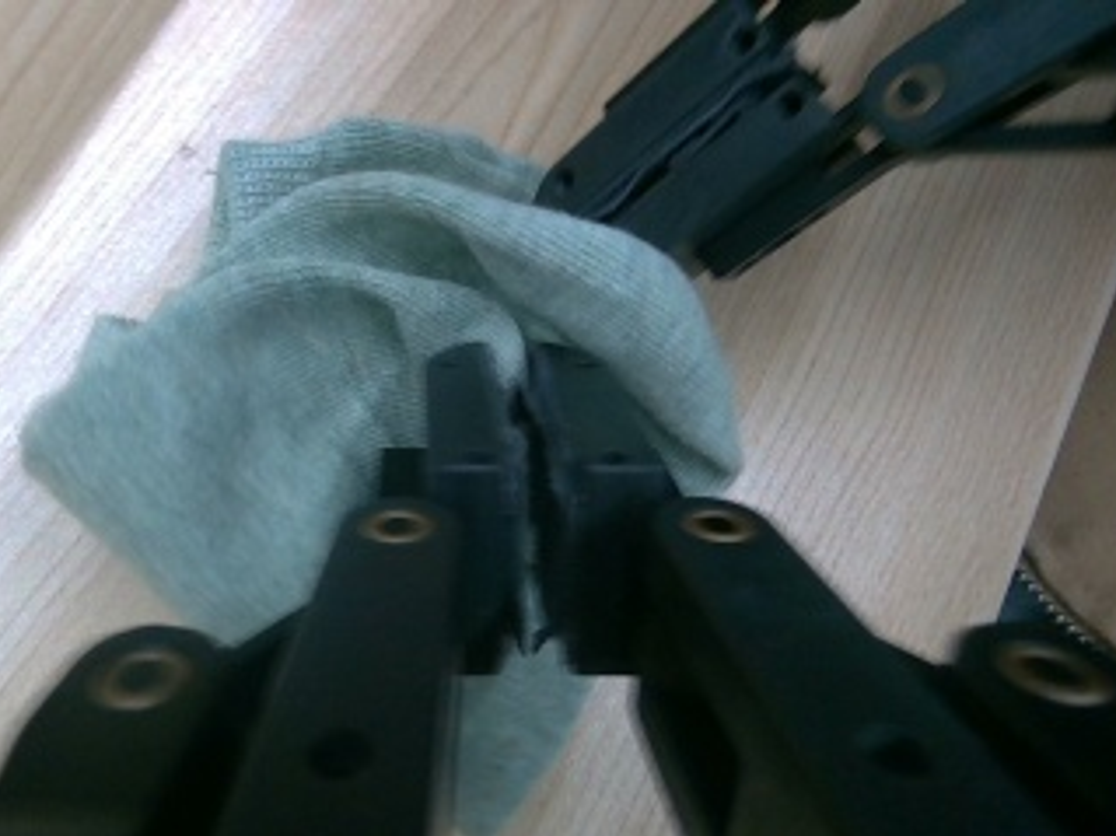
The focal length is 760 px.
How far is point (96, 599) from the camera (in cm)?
11.3
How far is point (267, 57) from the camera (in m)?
0.132
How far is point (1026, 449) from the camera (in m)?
0.135
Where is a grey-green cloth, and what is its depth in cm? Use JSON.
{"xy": [225, 414], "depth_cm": 9.8}
